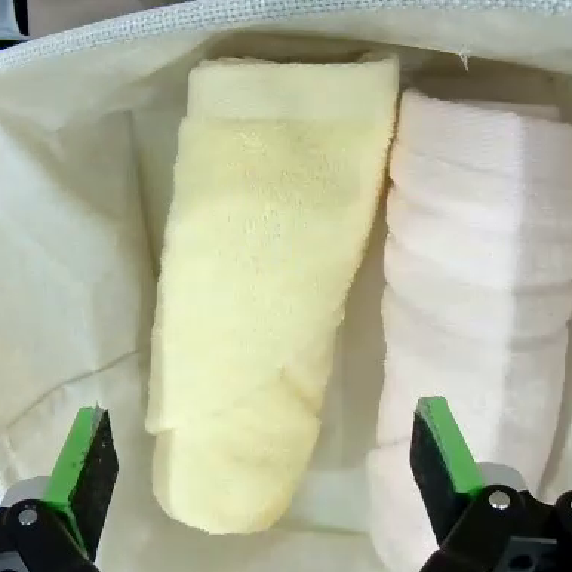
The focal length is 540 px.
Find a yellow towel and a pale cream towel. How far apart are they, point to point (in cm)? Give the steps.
Yellow towel: pixel (264, 288), depth ≈ 19.6 cm
Pale cream towel: pixel (479, 319), depth ≈ 17.8 cm
Gap in the image plane ≈ 7.7 cm
Depth gap = 19.6 - 17.8 = 1.8 cm
Total distance = √(gap in the image plane² + depth gap²) = √(7.7² + 1.8²) = 7.9 cm
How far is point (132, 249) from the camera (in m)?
0.258
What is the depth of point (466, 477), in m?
0.103
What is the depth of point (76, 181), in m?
0.218
